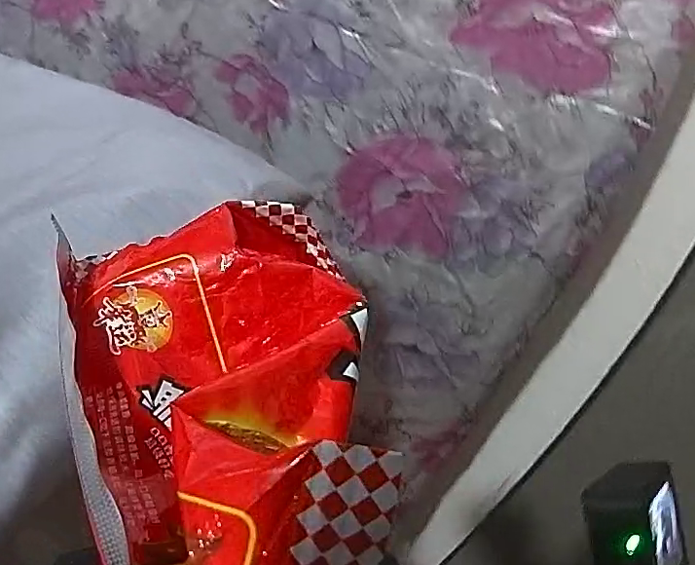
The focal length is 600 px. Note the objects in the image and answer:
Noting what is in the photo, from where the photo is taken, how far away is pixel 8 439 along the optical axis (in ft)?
0.579

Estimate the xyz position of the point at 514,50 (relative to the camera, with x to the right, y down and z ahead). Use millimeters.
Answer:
(119, -159, 381)

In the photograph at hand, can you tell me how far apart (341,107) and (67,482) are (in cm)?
35.8

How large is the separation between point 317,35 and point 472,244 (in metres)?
0.201

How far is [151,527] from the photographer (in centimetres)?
7.2

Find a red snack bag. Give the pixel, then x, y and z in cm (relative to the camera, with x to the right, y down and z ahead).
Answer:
(223, 449), at (-1.5, 2.0, 7.0)

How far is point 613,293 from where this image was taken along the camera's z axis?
0.497 metres

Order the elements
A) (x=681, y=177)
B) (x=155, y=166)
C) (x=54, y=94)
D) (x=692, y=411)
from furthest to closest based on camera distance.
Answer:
1. (x=692, y=411)
2. (x=681, y=177)
3. (x=54, y=94)
4. (x=155, y=166)

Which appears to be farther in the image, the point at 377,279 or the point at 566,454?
the point at 566,454

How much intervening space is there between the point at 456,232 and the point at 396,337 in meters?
0.110

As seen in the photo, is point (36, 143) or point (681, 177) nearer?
point (36, 143)

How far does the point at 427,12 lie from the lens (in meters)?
0.397

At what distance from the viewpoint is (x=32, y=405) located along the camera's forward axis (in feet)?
0.611

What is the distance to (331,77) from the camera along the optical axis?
0.459 metres

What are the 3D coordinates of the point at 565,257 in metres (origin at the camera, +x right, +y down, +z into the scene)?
(0.161, -0.021, 0.423)

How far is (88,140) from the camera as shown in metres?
0.307

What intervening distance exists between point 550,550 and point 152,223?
2.209 ft

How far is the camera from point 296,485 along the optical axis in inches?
2.67
